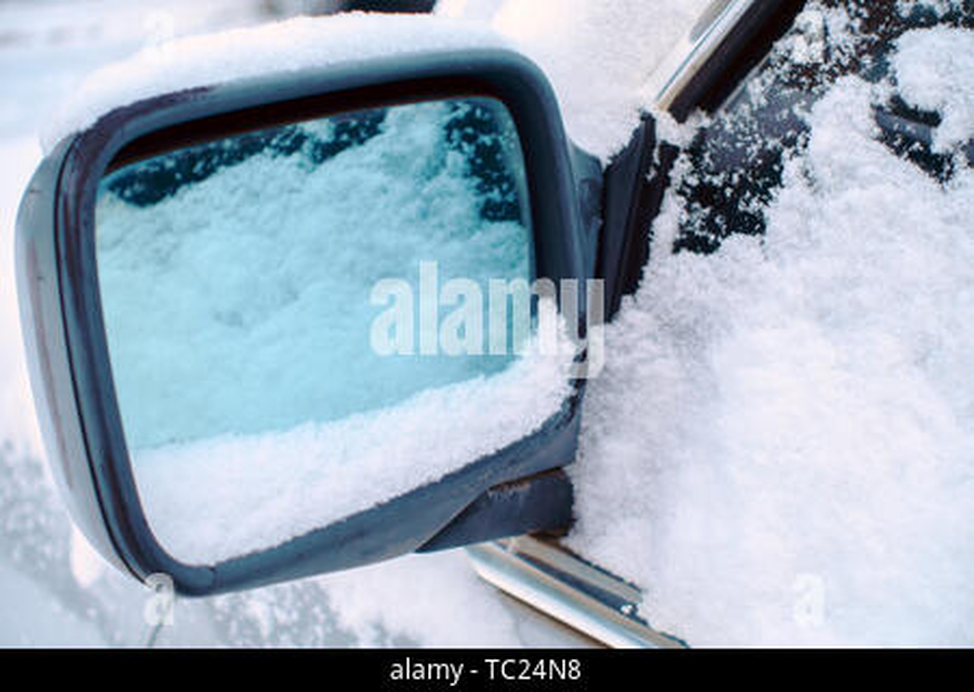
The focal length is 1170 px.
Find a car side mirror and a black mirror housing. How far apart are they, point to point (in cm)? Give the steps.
Car side mirror: pixel (312, 316), depth: about 44.1 cm
Black mirror housing: pixel (87, 349), depth: about 36.1 cm
Gap across the image: about 5.9 cm
Depth gap = 44.1 - 36.1 = 8.0 cm
Straight-line distance = sqrt(gap across the image^2 + depth gap^2) = sqrt(5.9^2 + 8.0^2) = 9.9 cm
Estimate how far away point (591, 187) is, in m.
0.474
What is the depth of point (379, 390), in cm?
45.3
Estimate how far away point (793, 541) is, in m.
0.463
